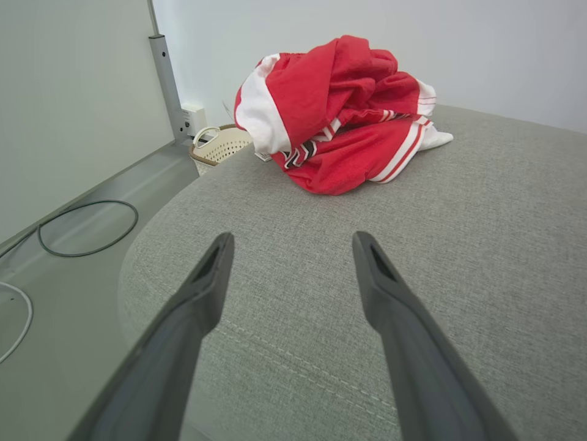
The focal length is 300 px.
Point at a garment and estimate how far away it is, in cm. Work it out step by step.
Position in the image: (339, 116)
Edges: (321, 45), (358, 185)
Size in pixels = √((358 - 321)² + (185 - 45)²) = 145 px
True size ≈ 11.7 cm
Distance = focal length × true size / size in pixels = 300 × 11.7 / 145 = 24.2 cm
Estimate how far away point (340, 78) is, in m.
0.247
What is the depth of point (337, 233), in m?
0.239
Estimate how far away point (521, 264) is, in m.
0.203
